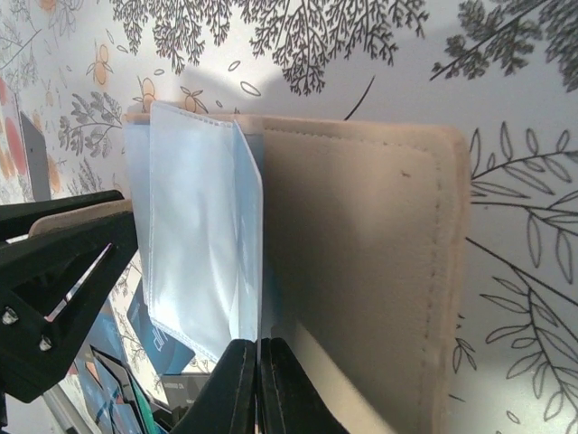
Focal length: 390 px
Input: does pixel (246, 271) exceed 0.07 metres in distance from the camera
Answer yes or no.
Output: yes
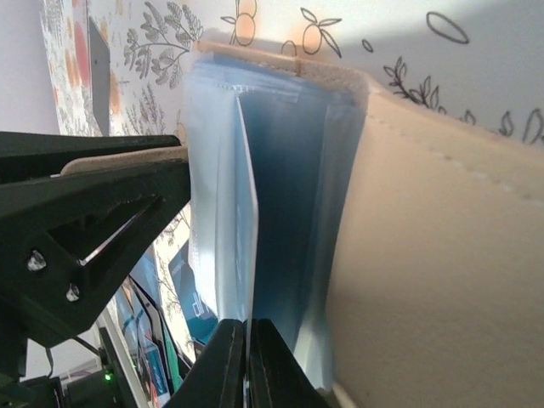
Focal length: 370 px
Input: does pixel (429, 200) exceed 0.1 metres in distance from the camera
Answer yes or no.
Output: no
